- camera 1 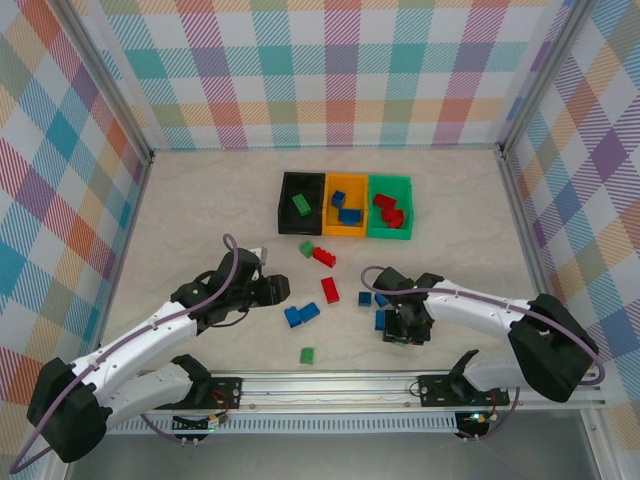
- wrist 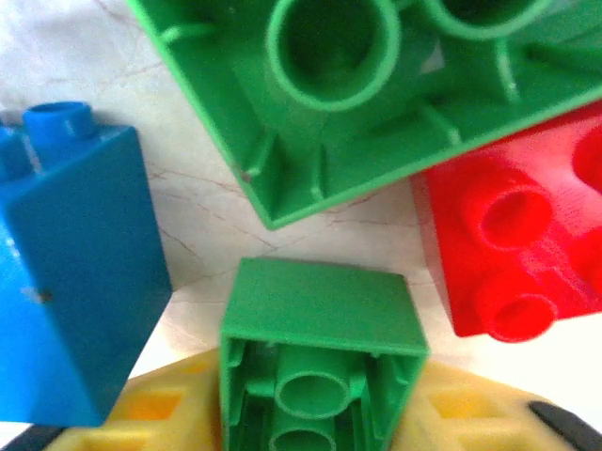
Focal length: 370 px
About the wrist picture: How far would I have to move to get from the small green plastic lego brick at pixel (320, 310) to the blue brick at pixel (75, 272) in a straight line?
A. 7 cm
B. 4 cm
B
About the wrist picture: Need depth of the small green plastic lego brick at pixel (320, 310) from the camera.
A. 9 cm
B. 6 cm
B
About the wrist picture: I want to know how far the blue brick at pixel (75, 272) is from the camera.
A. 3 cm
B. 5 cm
B
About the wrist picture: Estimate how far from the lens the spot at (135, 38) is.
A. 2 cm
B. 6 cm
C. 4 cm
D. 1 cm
B
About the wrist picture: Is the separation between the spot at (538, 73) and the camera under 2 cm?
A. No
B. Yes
A
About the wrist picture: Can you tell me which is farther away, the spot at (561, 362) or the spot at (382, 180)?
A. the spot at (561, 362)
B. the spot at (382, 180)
A
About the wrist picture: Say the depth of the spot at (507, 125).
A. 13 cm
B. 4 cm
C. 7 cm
B
